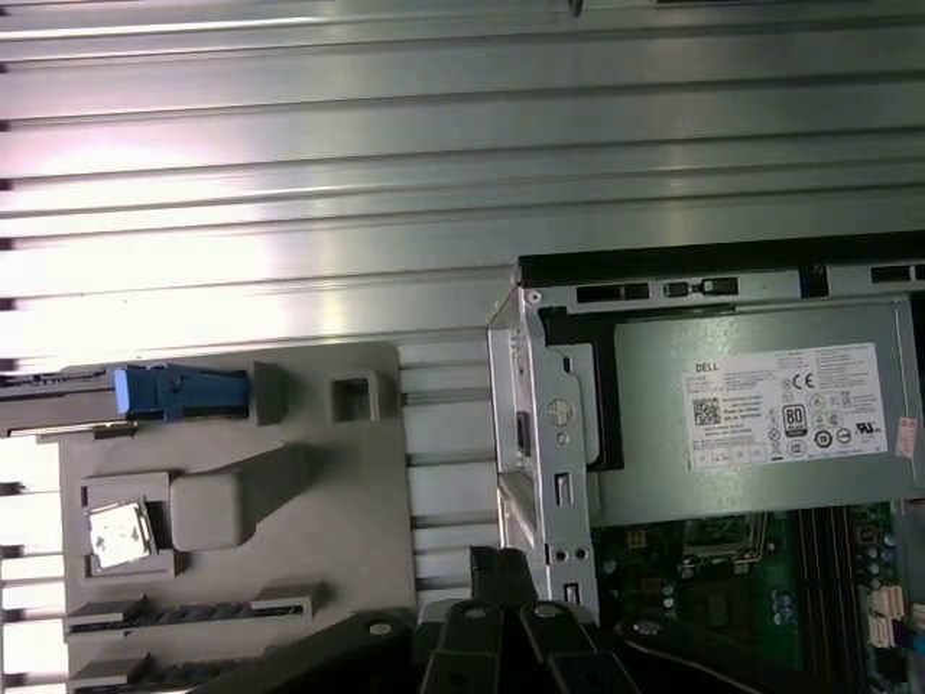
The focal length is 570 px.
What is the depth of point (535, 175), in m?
0.382
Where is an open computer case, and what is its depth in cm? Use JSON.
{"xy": [558, 433], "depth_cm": 20.0}
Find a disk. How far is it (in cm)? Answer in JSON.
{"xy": [181, 392], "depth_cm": 24.5}
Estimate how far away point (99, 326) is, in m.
0.369
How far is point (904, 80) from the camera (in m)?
0.392
